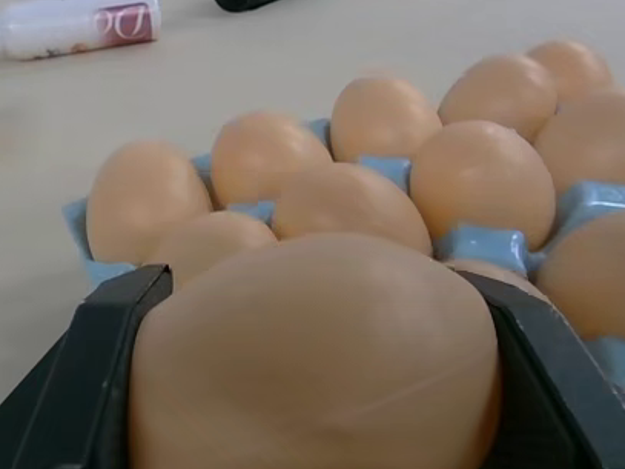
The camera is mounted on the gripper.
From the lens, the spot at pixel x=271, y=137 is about 0.191 m away.
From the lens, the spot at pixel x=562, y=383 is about 0.066 m away.
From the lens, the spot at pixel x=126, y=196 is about 0.176 m away.
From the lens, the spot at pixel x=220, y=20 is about 0.493 m away.
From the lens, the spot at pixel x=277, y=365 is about 0.066 m away.
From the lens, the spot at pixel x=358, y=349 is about 0.067 m away.
